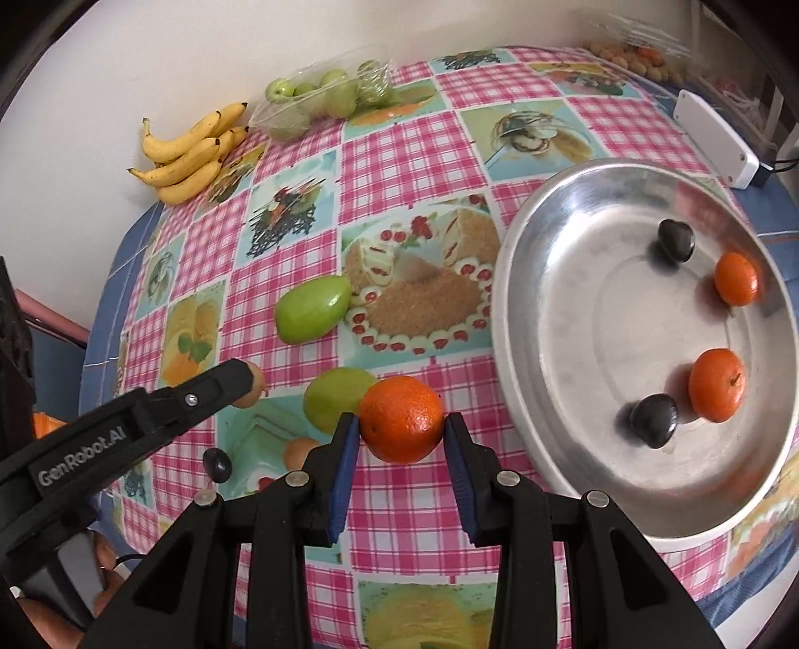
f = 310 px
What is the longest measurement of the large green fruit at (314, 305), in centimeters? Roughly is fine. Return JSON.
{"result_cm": 5}
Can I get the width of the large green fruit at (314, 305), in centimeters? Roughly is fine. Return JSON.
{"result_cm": 4}
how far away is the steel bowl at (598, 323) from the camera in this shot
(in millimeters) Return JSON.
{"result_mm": 150}
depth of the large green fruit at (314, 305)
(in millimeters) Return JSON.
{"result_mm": 180}
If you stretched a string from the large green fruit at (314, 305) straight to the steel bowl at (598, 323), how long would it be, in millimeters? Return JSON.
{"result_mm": 169}
